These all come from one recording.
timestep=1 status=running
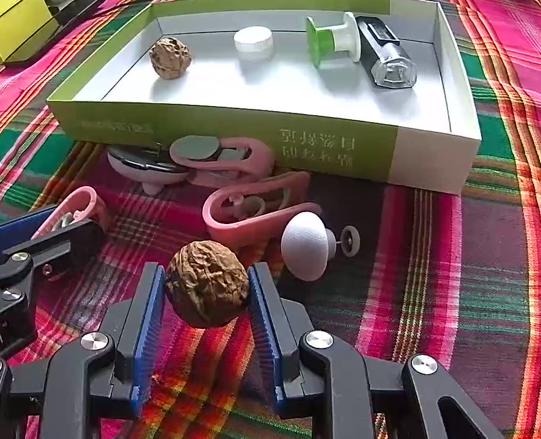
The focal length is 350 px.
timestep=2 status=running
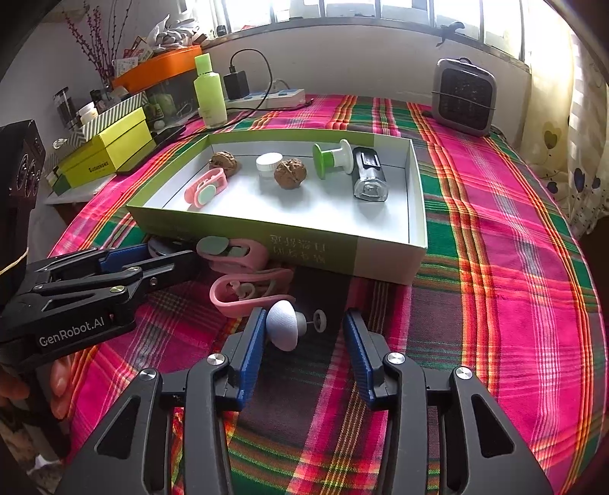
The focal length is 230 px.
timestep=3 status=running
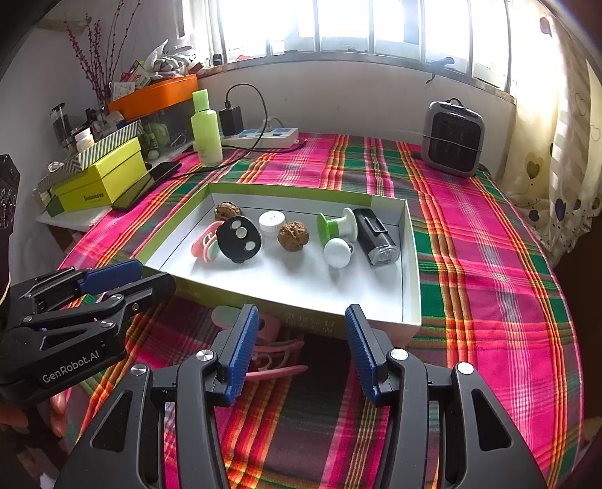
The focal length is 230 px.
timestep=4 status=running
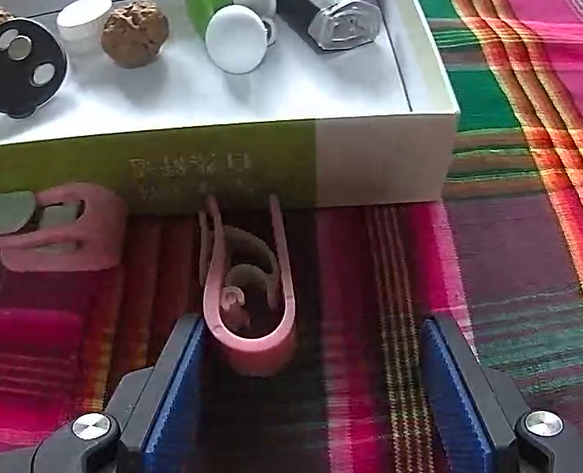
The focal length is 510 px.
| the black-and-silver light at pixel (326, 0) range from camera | 18.3 cm |
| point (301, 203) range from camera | 14.8 cm |
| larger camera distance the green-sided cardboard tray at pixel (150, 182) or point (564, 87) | point (564, 87) |
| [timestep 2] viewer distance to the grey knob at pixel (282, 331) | 10.7 cm |
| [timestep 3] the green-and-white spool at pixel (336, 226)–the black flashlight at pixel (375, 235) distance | 3.7 cm |
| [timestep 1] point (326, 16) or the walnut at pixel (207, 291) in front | the walnut at pixel (207, 291) |
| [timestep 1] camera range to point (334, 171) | 16.3 cm |
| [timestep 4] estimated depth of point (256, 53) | 18.0 cm |
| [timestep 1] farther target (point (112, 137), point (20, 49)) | point (20, 49) |
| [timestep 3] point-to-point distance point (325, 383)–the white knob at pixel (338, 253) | 10.6 cm |
